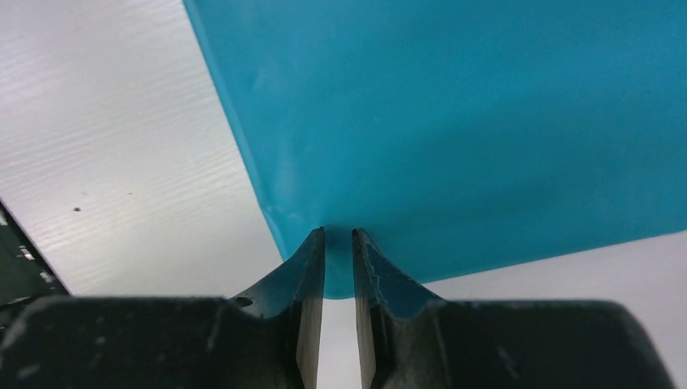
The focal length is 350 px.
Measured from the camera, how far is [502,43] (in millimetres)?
164

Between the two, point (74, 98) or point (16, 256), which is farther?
point (16, 256)

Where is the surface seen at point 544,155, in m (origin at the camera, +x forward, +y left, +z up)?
(0.185, -0.108, 0.022)

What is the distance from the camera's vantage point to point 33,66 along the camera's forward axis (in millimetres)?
188

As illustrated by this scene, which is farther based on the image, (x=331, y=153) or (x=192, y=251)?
(x=192, y=251)

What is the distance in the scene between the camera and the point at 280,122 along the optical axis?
0.175 metres

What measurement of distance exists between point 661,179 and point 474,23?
0.141 meters

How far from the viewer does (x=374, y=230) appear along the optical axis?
196 millimetres

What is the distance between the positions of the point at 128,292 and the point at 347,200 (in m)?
0.169

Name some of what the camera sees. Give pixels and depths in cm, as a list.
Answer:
- teal box (454, 105): 17.4 cm

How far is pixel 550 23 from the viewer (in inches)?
6.35

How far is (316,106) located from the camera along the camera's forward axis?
6.75 inches

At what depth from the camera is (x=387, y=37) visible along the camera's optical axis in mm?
160

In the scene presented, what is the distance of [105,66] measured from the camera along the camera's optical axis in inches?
7.35

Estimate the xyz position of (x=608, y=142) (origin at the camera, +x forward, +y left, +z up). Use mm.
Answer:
(184, -142, 28)

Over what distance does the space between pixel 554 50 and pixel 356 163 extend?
4.30 inches

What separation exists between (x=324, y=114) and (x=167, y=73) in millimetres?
90
